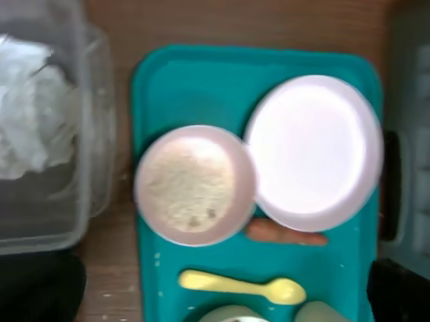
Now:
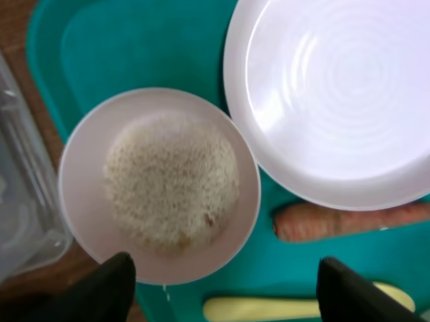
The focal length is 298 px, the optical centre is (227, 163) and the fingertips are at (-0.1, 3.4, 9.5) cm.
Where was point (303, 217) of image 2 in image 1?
[265, 225]
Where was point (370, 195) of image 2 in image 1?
[299, 222]
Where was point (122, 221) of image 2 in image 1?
[154, 200]
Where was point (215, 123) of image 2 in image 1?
[234, 157]
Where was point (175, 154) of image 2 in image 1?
[202, 167]
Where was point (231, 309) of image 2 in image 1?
[199, 280]
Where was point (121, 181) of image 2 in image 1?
[160, 174]
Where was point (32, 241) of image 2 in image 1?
[72, 198]
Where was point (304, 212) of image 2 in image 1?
[266, 222]
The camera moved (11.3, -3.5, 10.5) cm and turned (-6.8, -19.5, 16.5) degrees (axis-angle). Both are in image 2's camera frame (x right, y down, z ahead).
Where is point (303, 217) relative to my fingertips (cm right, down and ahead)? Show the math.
Match in image 1: (265, 225)
Lens distortion: small
With the camera's turn undone = (265, 225) rotated by (6.8, 19.5, -16.5) degrees = (388, 164)
Parallax in x = 388 - 303 = 85 px
Pixels from centre = 388 - 227 = 161 px
Depth = (focal length * move right - pixels from centre * move ahead) / parallax = (298 * 11.3 - 161 * 10.5) / 85 = (3367.4 - 1690.5) / 85 = 1676.9 / 85 = 19.7 cm
Right of the camera = (x - centre x) * depth / focal length = (303 - 227) * 19.7 / 298 = 5.0 cm
Down from the camera = (y - centre y) * depth / focal length = (217 - 163) * 19.7 / 298 = 3.6 cm
From the fingertips = (right, down, depth) - fingertips = (5.0, 3.6, 19.7) - (-0.1, 3.4, 9.5) = (5.1, 0.2, 10.2) cm
Is that point where the fingertips would close? no
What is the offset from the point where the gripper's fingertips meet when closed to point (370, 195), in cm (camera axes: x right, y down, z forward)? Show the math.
Match in image 1: (299, 222)
Lens distortion: small
With the camera's turn undone = (299, 222) rotated by (6.8, 19.5, -16.5) degrees = (430, 150)
Parallax in x = 430 - 370 = 60 px
Pixels from centre = 430 - 227 = 203 px
Depth = (focal length * move right - pixels from centre * move ahead) / parallax = (298 * 11.3 - 203 * 10.5) / 60 = (3367.4 - 2131.5) / 60 = 1235.9 / 60 = 20.6 cm
Right of the camera = (x - centre x) * depth / focal length = (370 - 227) * 20.6 / 298 = 9.9 cm
Down from the camera = (y - centre y) * depth / focal length = (195 - 163) * 20.6 / 298 = 2.2 cm
From the fingertips = (right, down, depth) - fingertips = (9.9, 2.2, 20.6) - (-0.1, 3.4, 9.5) = (10.0, -1.2, 11.1) cm
Is that point where the fingertips would close? no
